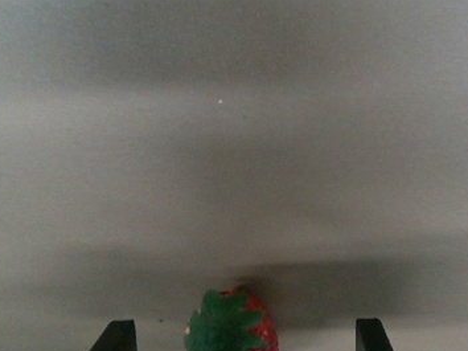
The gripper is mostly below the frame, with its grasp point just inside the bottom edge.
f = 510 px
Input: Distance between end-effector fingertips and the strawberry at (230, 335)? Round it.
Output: 1 centimetre.
